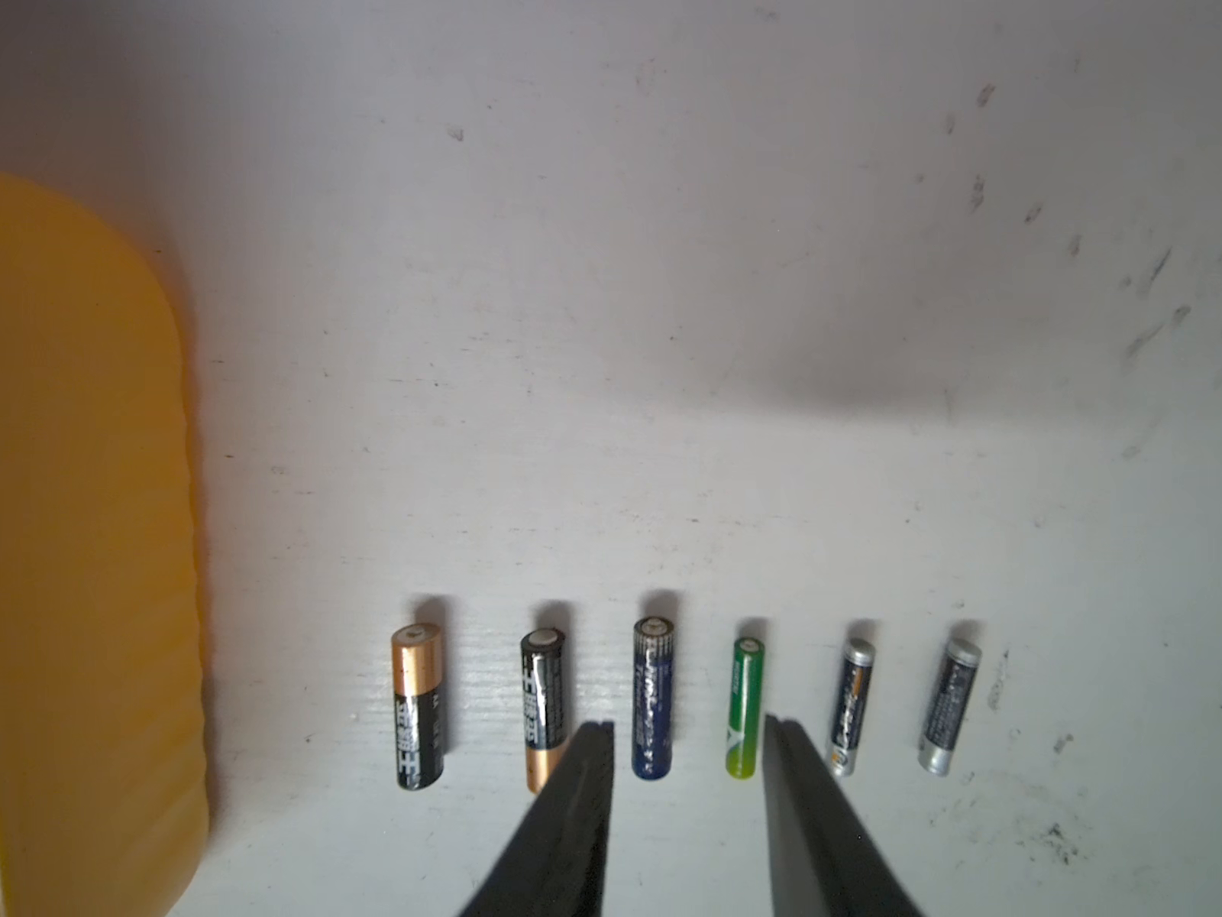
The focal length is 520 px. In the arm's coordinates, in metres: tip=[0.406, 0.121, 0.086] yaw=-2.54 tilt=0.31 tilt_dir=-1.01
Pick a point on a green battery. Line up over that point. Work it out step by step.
Green battery: pixel (746, 698)
Going straight down, the gripper lands at: (680, 586)
Error right in the picture ≈ 0.022 m
Error up in the picture ≈ -0.032 m
Picture right, in the arm's axes = (cos(yaw), sin(yaw)) = (cos(-2.54), sin(-2.54)) = (-0.824, -0.566)
Picture up, in the arm's axes = (-sin(yaw), cos(yaw)) = (0.566, -0.824)
Move = error right × picture right + error up × picture up = 0.022 × (-0.824, -0.566) + (-0.032) × (0.566, -0.824) = (-0.036, 0.014) m
New position = tip + move = (0.406, 0.121) + (-0.036, 0.014) = (0.370, 0.135) m
Length of the move = √((-0.036)² + 0.014²) = 0.039 m
Lined up before moving (within 0.02 m)? 0.039 ≥ 0.02, so no
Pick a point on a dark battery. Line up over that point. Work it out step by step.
Dark battery: pixel (654, 628)
Going straight down, the gripper lands at: (680, 586)
Error right in the picture ≈ -0.008 m
Error up in the picture ≈ -0.009 m
Picture right, in the arm's axes = (cos(yaw), sin(yaw)) = (cos(-2.54), sin(-2.54)) = (-0.824, -0.566)
Picture up, in the arm's axes = (-sin(yaw), cos(yaw)) = (0.566, -0.824)
Move = error right × picture right + error up × picture up = -0.008 × (-0.824, -0.566) + (-0.009) × (0.566, -0.824) = (0.001, 0.012) m
New position = tip + move = (0.406, 0.121) + (0.001, 0.012) = (0.407, 0.133) m
Length of the move = √(0.001² + 0.012²) = 0.012 m
Lined up before moving (within 0.02 m)? 0.012 < 0.02, so yes
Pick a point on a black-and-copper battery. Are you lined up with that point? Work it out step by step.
Black-and-copper battery: pixel (420, 638)
Going straight down, the gripper lands at: (680, 586)
Error right in the picture ≈ -0.081 m
Error up in the picture ≈ -0.011 m
Picture right, in the arm's axes = (cos(yaw), sin(yaw)) = (cos(-2.54), sin(-2.54)) = (-0.824, -0.566)
Picture up, in the arm's axes = (-sin(yaw), cos(yaw)) = (0.566, -0.824)
Move = error right × picture right + error up × picture up = -0.081 × (-0.824, -0.566) + (-0.011) × (0.566, -0.824) = (0.061, 0.055) m
New position = tip + move = (0.406, 0.121) + (0.061, 0.055) = (0.467, 0.176) m
Length of the move = √(0.061² + 0.055²) = 0.082 m
Lined up (within 0.02 m)? 0.082 ≥ 0.02, so no
